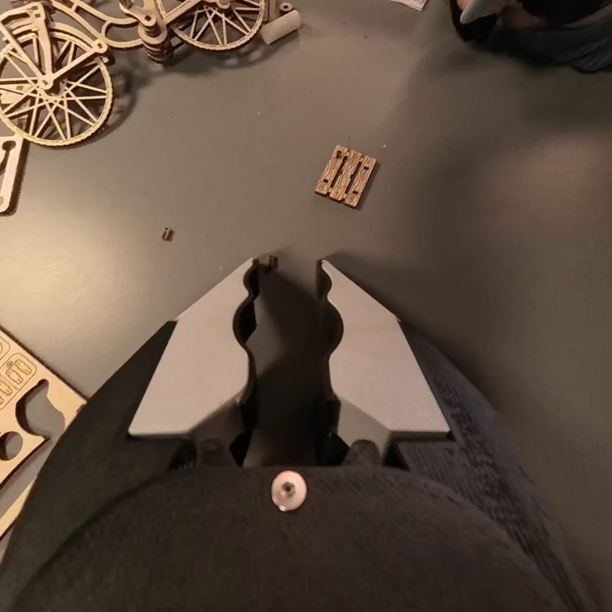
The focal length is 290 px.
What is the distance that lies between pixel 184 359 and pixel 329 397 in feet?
0.13

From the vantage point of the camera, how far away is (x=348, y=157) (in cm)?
16.9

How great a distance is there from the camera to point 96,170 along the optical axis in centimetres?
15.9

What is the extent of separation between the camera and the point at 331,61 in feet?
0.62

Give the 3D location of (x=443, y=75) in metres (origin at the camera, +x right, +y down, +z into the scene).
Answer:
(0.090, -0.154, 0.191)

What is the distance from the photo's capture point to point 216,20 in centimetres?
17.5

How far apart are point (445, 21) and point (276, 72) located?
13.0cm

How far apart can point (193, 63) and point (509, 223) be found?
222 millimetres

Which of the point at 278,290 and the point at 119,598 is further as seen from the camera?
the point at 278,290

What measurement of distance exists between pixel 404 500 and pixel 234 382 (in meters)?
0.04

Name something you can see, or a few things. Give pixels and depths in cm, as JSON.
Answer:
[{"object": "wooden bicycle model", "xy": [126, 23], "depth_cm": 16.0}]

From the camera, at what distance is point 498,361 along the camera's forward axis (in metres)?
0.15

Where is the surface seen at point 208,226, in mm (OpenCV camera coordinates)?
(-55, -45, 156)

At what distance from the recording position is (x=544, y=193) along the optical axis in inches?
6.84

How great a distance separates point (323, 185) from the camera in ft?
0.54

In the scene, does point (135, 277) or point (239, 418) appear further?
point (135, 277)

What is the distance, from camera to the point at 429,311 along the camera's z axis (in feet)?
0.50

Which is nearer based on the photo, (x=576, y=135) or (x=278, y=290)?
(x=278, y=290)
